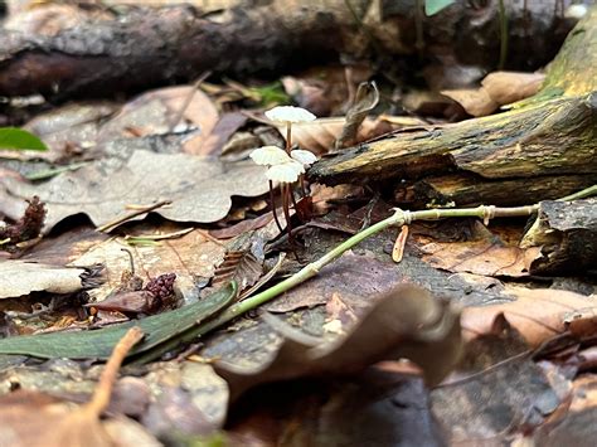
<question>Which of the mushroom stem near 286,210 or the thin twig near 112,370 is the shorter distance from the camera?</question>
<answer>the thin twig</answer>
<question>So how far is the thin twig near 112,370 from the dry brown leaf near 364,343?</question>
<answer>roughly 1.5 inches</answer>
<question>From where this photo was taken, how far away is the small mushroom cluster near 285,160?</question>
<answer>roughly 8.3 inches</answer>
